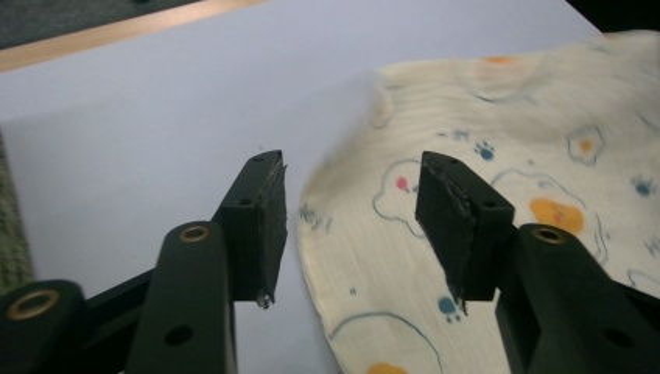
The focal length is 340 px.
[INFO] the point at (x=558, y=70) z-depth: 0.26 metres
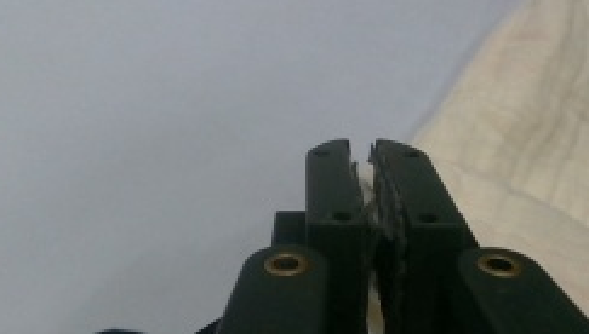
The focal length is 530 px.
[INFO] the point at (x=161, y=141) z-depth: 0.18 metres
